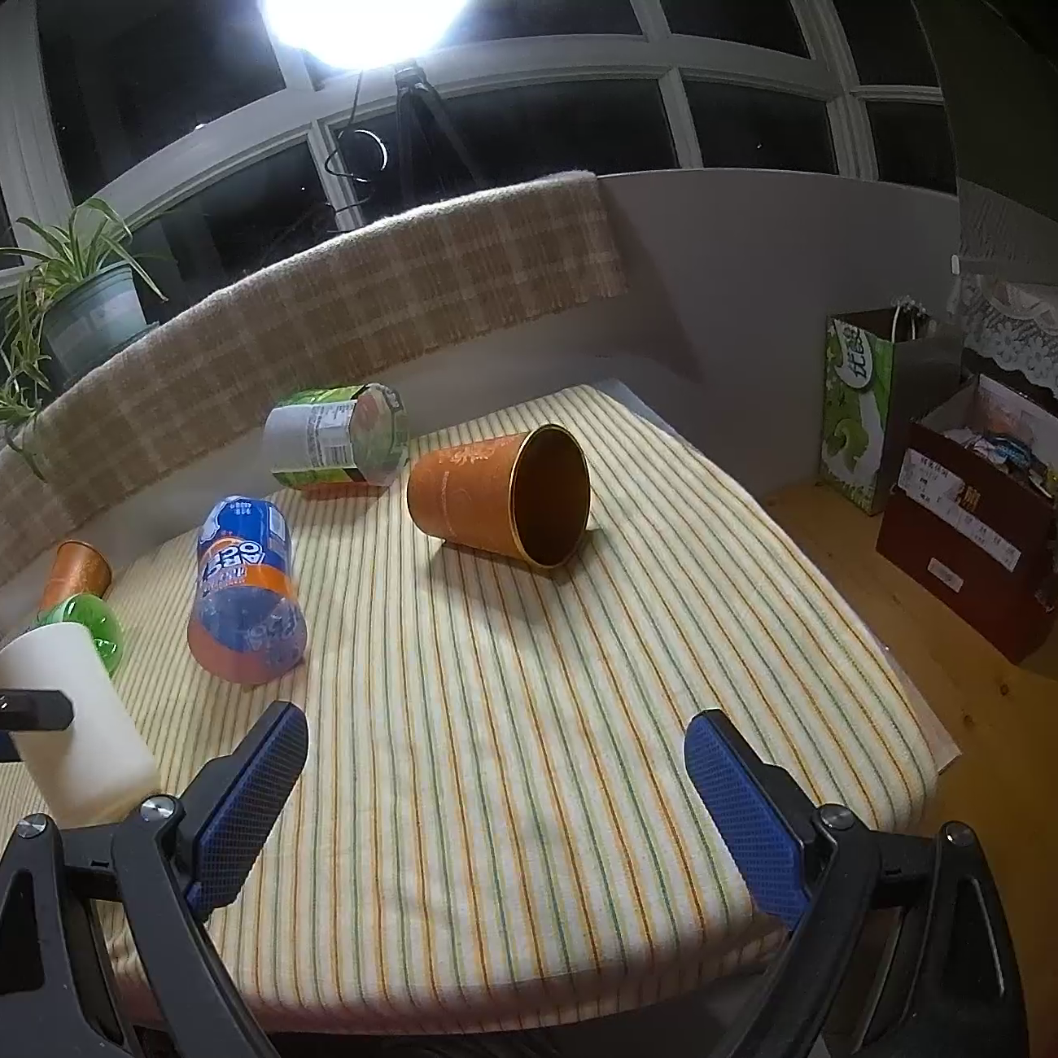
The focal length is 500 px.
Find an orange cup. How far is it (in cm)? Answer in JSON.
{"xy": [500, 508], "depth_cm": 23.2}
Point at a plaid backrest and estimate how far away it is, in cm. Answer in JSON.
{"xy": [341, 300], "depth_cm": 37.3}
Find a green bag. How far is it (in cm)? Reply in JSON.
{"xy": [856, 406], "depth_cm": 48.5}
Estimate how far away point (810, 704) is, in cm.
16.5
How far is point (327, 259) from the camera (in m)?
0.348
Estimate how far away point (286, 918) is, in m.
0.151
